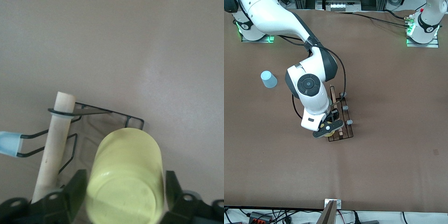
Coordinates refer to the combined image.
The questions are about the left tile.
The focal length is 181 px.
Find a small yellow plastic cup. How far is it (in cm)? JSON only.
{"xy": [127, 179], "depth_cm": 12.3}
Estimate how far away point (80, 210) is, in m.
0.307
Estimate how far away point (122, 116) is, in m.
0.307
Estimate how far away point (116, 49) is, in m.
0.307
